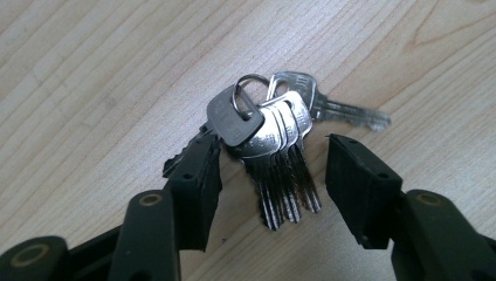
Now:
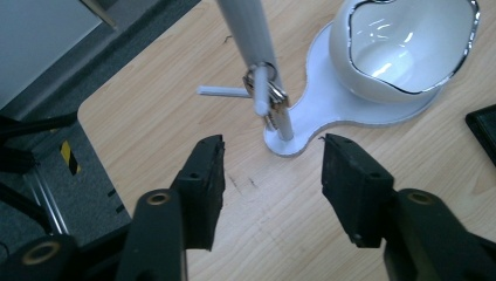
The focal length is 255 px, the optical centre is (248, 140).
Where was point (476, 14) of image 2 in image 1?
out of view
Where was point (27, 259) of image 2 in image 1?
on the gripper
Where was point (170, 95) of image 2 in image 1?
out of view
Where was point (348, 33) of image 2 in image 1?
out of view
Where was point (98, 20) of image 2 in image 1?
out of view
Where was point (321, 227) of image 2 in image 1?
[157, 43]
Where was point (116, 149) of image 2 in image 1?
out of view
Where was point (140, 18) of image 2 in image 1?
out of view
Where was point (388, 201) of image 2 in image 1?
on the gripper
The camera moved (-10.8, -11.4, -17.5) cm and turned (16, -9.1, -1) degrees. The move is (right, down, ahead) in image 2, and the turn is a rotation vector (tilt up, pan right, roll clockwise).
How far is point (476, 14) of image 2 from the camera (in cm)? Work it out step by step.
Match in image 1: out of view, so can't triangulate
Estimated depth ≈ 24.0 cm
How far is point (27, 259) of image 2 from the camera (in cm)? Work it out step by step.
Match in image 1: it moves with the camera, so can't triangulate
Estimated depth ≈ 5.1 cm
